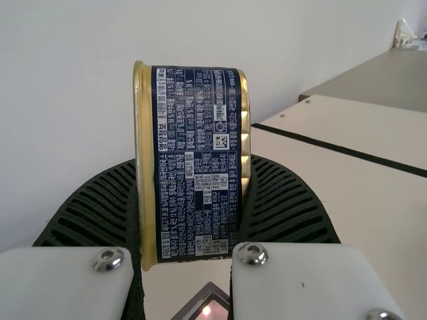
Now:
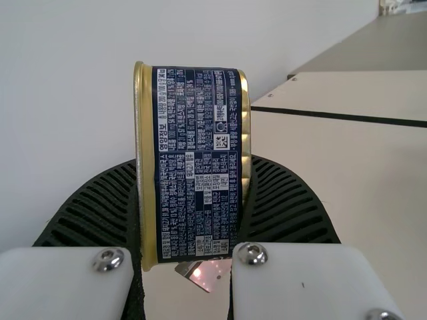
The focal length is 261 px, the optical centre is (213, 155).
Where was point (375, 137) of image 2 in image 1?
[397, 186]
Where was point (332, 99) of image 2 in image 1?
[348, 131]
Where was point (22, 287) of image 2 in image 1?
on the gripper
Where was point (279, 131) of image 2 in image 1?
[291, 159]
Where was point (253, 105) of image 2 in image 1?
[263, 123]
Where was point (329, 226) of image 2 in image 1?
on the gripper
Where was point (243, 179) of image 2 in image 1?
moved
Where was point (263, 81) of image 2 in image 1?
[274, 98]
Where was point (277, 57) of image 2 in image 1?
[293, 74]
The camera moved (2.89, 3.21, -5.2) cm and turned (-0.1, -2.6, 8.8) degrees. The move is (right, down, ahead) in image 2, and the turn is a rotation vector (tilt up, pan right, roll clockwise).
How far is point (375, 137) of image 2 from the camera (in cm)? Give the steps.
Match in image 1: (397, 186)
Lens distortion: small
Corrected for the turn = (397, 186) rotated by (0.1, 2.6, -8.8) degrees = (418, 156)
Disparity in x = 418 - 375 = 43 px
Pixels from centre = 418 - 213 = 205 px
Depth = (focal length * move right - pixels from centre * move ahead) / disparity = (261 * 2.89 - 205 * (-5.2)) / 43 = (754.29 - (-1066)) / 43 = 1820.29 / 43 = 42.3 cm
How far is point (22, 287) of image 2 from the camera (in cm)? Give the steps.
Match in image 1: it moves with the camera, so can't triangulate
Depth: about 5.8 cm
